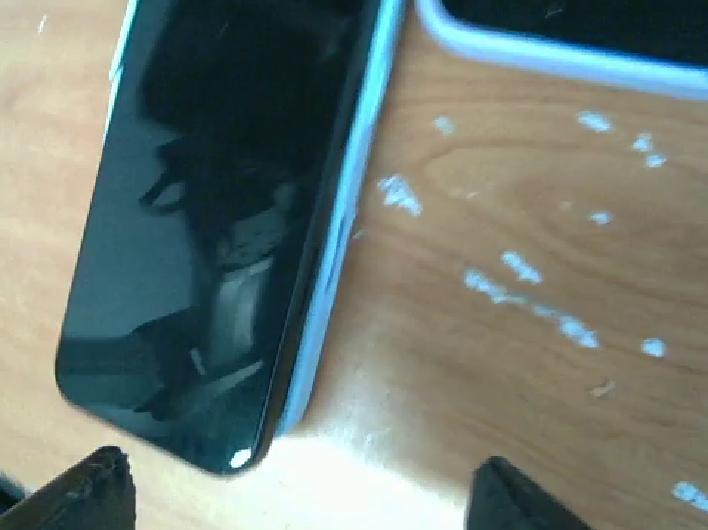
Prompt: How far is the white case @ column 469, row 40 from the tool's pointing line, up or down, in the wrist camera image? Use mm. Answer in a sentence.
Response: You need 61 mm up.

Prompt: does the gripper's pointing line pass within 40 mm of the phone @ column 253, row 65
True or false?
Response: false

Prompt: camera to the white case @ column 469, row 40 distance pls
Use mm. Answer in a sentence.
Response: I'd say 126 mm.

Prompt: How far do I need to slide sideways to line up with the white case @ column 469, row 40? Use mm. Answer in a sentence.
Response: My estimate is 35 mm to the right.

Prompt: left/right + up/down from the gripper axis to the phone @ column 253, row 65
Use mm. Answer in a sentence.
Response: You'd move 13 mm to the left and 53 mm up.

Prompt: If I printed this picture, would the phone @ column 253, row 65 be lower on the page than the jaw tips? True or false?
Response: False.

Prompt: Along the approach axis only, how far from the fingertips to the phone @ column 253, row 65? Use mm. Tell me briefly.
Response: Around 82 mm to go.

